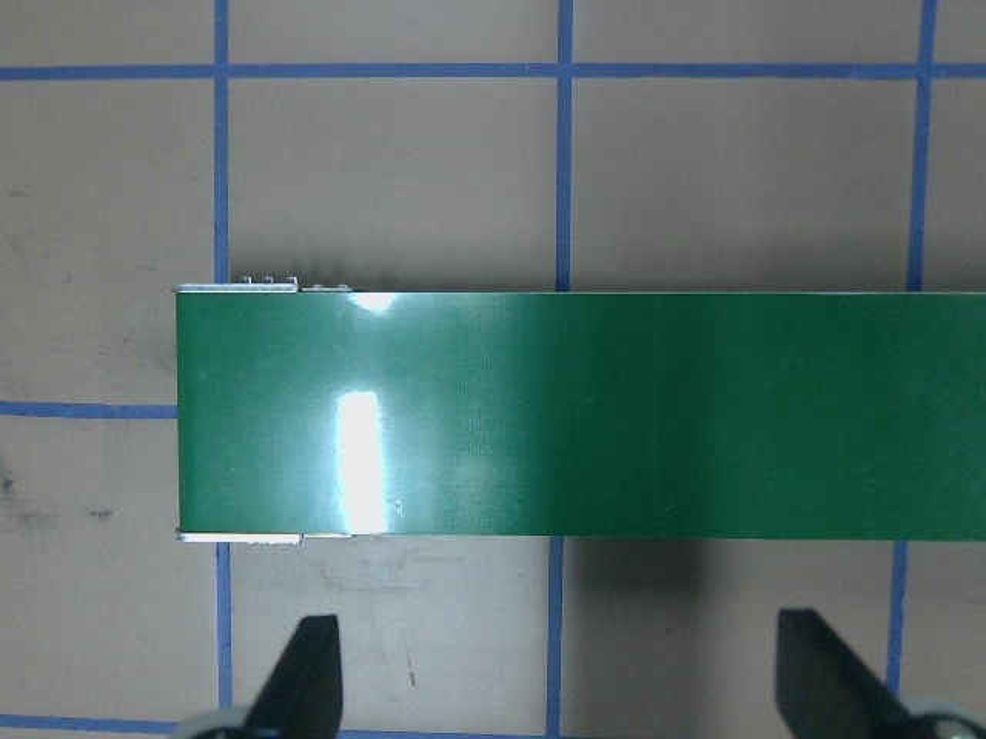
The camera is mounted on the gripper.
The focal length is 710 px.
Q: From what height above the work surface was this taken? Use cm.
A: 50.4 cm
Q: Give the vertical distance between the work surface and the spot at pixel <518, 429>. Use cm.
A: 7.1 cm
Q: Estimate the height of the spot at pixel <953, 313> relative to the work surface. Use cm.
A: 7.2 cm
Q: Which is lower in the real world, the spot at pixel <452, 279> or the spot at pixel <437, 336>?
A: the spot at pixel <452, 279>
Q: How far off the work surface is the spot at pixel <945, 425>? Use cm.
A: 7.0 cm
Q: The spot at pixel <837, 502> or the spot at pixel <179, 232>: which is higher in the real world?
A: the spot at pixel <837, 502>
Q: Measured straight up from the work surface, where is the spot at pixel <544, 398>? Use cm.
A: 7.1 cm
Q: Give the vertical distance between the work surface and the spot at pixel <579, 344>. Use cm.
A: 7.1 cm
